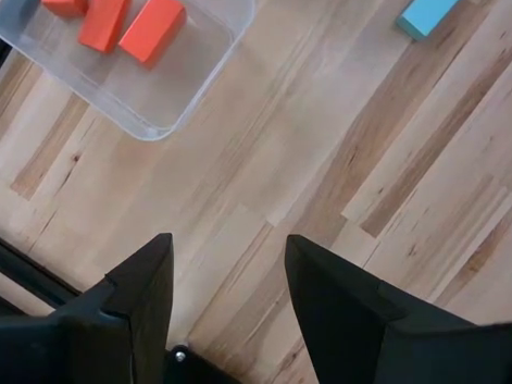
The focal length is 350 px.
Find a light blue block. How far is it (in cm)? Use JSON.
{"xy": [423, 13], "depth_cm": 31.1}
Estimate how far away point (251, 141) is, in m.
0.34
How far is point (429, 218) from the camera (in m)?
0.35
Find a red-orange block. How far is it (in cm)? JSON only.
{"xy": [159, 21], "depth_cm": 30.4}
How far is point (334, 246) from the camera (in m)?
0.35
